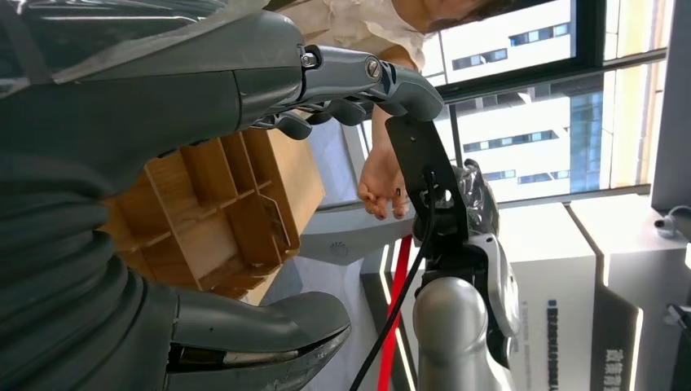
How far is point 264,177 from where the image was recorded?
0.360 metres

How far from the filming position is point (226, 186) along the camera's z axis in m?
0.332

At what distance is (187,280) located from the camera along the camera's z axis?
297 millimetres
